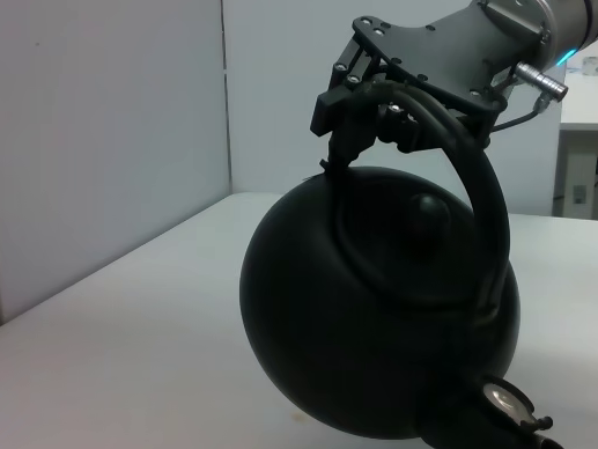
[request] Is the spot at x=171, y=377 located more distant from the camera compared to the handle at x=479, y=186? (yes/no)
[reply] Yes
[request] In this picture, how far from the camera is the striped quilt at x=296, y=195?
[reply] Not in the image
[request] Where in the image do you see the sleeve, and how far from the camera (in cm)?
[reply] No sleeve in view
